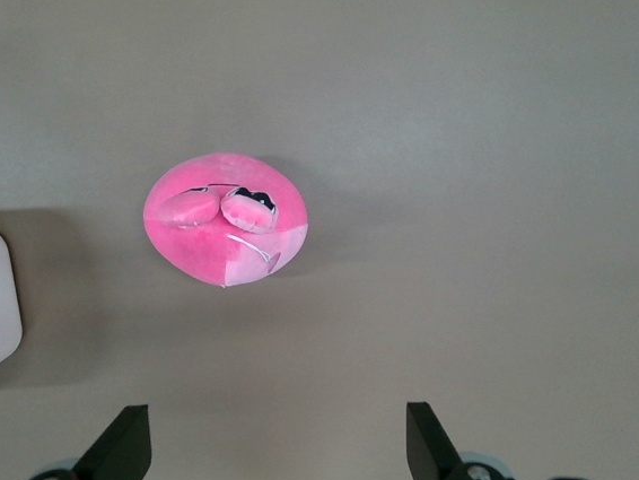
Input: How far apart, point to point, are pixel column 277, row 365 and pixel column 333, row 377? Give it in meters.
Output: 0.08 metres.
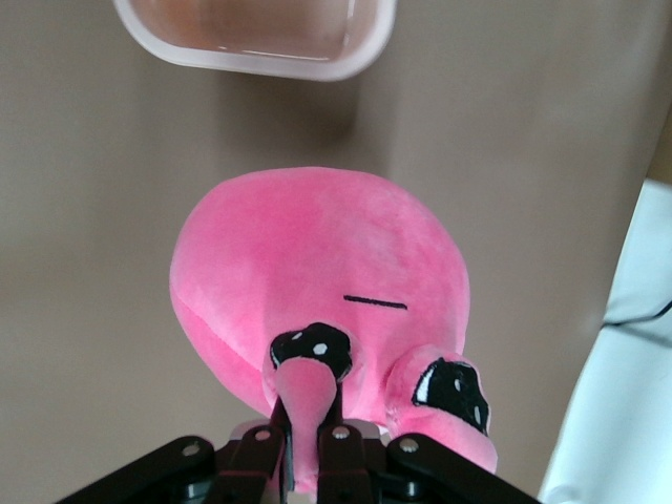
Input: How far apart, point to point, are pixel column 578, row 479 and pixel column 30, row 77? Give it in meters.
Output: 0.99 metres.
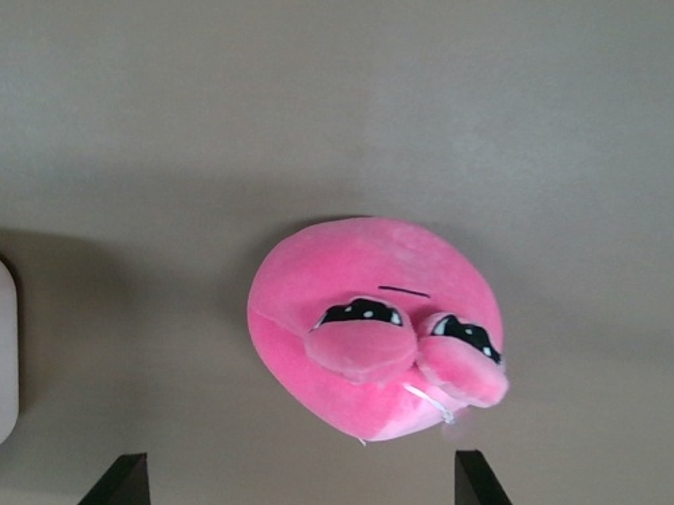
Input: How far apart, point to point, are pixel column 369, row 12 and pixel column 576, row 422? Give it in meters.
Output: 0.40 metres.
